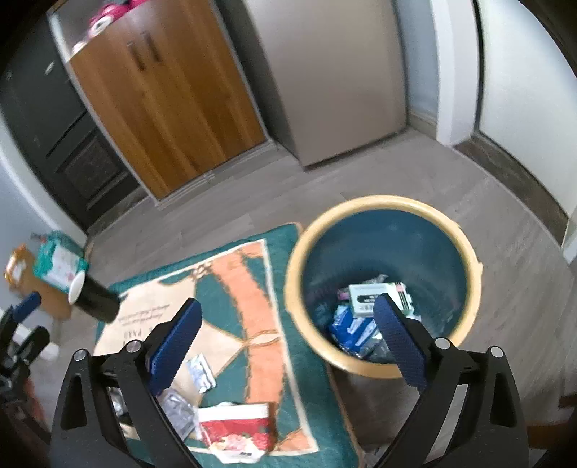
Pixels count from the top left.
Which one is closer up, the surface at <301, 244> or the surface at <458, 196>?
the surface at <301, 244>

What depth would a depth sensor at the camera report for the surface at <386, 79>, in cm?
64.4 cm

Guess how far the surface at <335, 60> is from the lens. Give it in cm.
54.9 cm

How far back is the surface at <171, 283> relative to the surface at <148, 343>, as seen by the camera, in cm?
30.8 cm

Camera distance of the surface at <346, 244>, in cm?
36.9 cm

